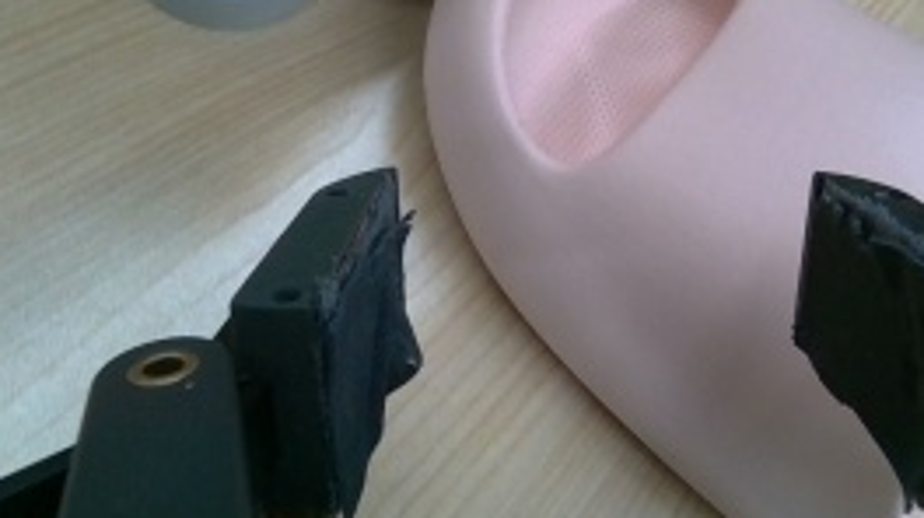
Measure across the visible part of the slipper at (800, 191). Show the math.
Real size ≈ 10.6 cm
Endpoints: (662, 456), (886, 28)
Size in pixels = √((886 − 662)² + (456 − 28)²) = 483 px
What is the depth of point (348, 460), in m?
0.079
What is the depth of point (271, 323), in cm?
7.2
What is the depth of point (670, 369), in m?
0.157
